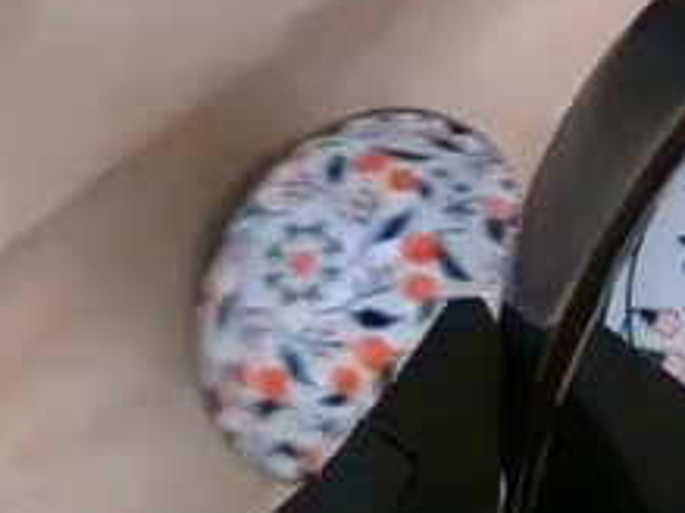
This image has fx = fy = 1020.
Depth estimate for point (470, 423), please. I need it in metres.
The camera is 0.08 metres from point (470, 423).
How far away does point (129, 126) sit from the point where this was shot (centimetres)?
Estimated at 32 centimetres.
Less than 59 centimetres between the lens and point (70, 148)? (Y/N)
Y
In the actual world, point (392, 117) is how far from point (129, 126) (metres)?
Straight line: 0.08 metres.
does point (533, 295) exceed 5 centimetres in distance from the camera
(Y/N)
Y
